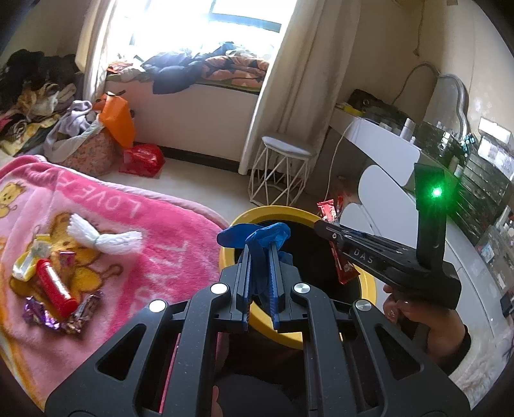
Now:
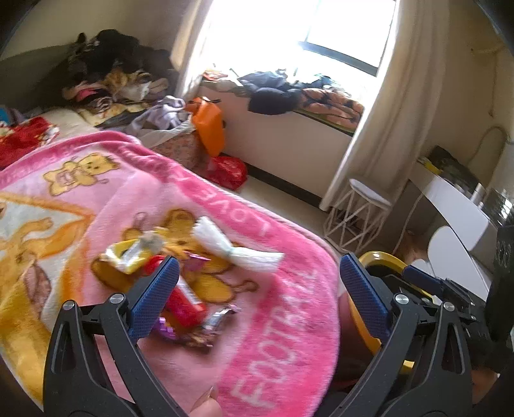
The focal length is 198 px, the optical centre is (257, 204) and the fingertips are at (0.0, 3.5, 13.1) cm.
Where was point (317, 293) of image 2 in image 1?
[187, 266]
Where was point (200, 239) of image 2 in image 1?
[74, 235]
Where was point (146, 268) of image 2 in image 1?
[37, 273]
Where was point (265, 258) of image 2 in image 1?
[118, 239]
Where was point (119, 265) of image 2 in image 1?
[18, 275]
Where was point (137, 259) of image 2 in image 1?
[30, 267]
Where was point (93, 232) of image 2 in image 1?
[6, 255]
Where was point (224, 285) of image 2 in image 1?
[94, 274]
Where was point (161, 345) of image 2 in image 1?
[52, 336]
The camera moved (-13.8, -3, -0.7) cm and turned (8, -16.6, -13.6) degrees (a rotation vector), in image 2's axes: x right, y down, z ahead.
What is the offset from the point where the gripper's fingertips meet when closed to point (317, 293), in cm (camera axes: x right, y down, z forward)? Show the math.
In image 1: (187, 266)
Lens distortion: too large to triangulate
Estimated depth ≈ 27.3 cm
Right of the camera ≈ 9.3 cm
Down from the camera ≈ 13.8 cm
Offset = (right, down, depth) - fingertips = (9.3, 13.8, 27.3) - (0.0, 3.5, 13.1) = (9.3, 10.3, 14.2) cm
Would the fingertips close on that exact spot? no
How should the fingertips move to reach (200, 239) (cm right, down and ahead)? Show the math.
In image 1: (74, 235)
Lens distortion: too large to triangulate
Estimated depth ≈ 27.7 cm
Right of the camera ≈ -8.2 cm
Down from the camera ≈ 5.1 cm
Offset = (right, down, depth) - fingertips = (-8.2, 5.1, 27.7) - (0.0, 3.5, 13.1) = (-8.2, 1.6, 14.6) cm
Would the fingertips close on that exact spot? no
